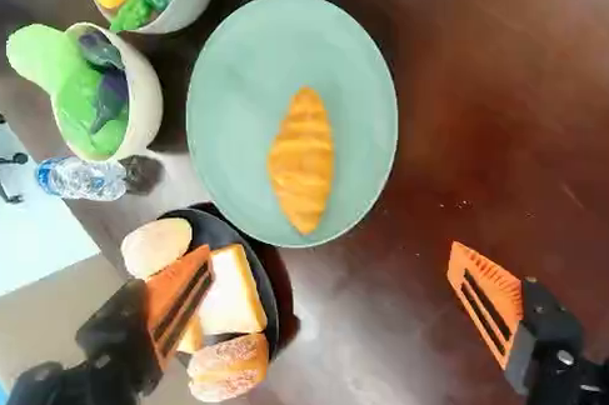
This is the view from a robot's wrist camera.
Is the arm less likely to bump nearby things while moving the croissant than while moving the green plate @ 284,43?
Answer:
yes
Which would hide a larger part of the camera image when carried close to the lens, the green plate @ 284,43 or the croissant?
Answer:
the green plate
